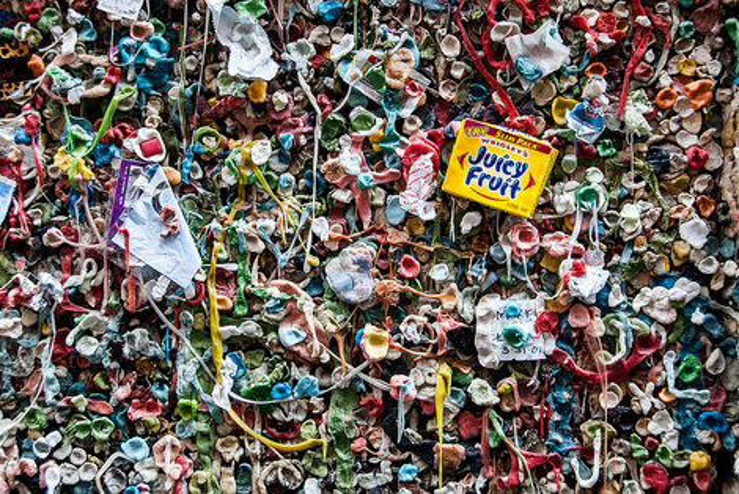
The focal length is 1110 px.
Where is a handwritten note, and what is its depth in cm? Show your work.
Location: (511, 323)
Endpoints: (486, 296), (525, 359)
Span in pixels = √((525 - 486)² + (359 - 296)²) = 74 px
Actual span ≈ 6.0 cm
Distance from the camera = focal length · actual span / span in pixels = 1110 · 6.0 / 74 = 90.0 cm
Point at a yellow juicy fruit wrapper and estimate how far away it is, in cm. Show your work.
Location: (499, 167)
Endpoints: (452, 156), (546, 180)
Span in pixels = √((546 - 452)² + (180 - 156)²) = 97 px
Actual span ≈ 7.9 cm
Distance from the camera = focal length · actual span / span in pixels = 1110 · 7.9 / 97 = 90.4 cm
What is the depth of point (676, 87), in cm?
91.0
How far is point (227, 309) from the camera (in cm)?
91.4
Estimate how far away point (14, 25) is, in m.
0.929
